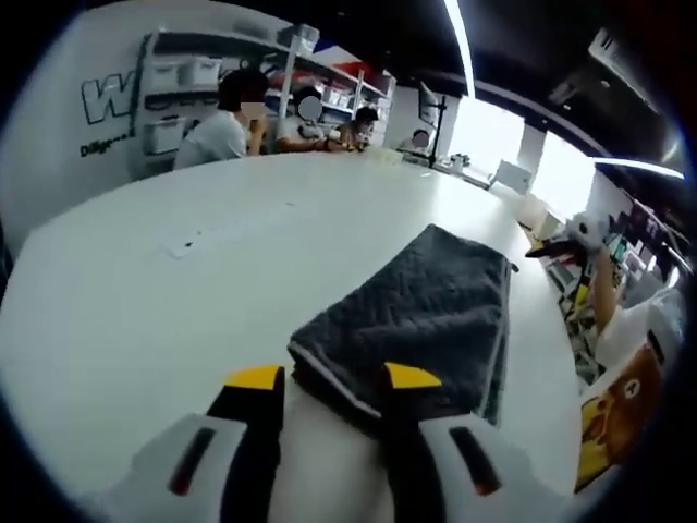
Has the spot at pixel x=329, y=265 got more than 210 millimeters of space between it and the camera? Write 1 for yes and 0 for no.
1
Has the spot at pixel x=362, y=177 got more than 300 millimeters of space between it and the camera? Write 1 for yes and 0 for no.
1
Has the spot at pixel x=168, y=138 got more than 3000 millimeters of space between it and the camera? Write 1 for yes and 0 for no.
0
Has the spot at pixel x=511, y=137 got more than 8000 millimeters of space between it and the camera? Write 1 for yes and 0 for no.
0
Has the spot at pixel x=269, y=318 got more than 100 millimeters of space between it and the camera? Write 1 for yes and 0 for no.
1
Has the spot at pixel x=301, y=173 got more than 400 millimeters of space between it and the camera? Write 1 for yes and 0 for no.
1
